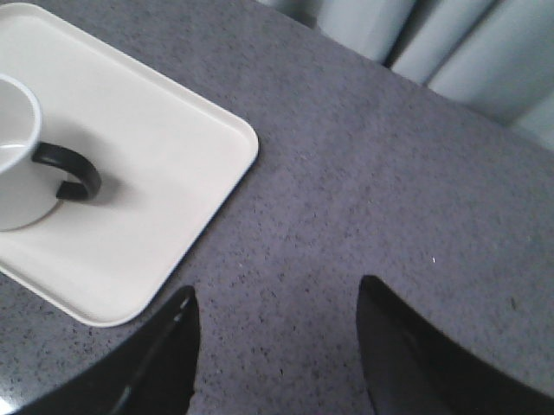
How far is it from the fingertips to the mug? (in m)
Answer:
About 0.254 m.
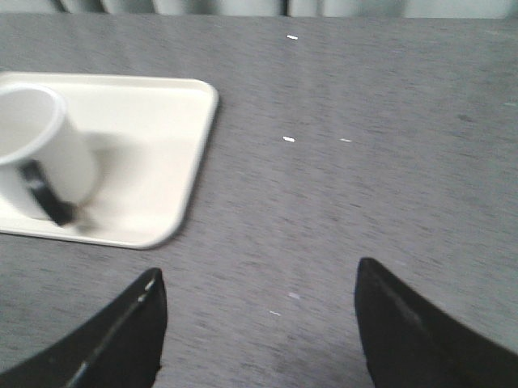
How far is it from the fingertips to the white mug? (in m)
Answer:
About 0.284 m.
